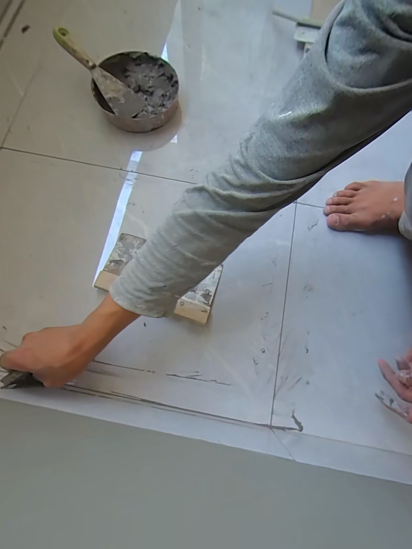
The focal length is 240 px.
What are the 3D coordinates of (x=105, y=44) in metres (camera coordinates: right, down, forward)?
(-0.328, -0.752, 0.779)

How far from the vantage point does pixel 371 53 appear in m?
0.144

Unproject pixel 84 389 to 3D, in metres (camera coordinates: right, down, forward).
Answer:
(-0.192, 0.182, 0.377)

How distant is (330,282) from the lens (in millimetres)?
431

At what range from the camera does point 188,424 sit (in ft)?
1.039

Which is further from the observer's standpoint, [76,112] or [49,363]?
[76,112]

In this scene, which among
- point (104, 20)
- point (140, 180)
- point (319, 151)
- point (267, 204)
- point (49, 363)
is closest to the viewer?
point (319, 151)

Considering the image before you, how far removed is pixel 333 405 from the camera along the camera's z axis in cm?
39.2

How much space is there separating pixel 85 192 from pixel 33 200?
93mm

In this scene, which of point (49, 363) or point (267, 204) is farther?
point (49, 363)

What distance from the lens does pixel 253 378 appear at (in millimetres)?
394

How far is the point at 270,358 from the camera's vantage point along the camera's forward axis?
401 mm

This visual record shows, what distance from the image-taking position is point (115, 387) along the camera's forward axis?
1.258 feet

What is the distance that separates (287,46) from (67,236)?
64.1 centimetres

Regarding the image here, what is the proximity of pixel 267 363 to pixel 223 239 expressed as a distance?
24.7cm

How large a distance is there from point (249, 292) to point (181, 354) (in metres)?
0.159

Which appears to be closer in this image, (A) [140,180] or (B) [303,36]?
(A) [140,180]

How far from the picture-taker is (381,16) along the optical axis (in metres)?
0.132

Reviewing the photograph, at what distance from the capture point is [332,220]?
17.57 inches

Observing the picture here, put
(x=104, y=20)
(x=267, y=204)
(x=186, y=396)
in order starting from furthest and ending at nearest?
(x=104, y=20), (x=186, y=396), (x=267, y=204)

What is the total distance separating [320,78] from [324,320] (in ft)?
1.193

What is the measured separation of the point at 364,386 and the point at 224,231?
36.8 cm

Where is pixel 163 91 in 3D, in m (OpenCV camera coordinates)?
(-0.090, -0.385, 0.502)
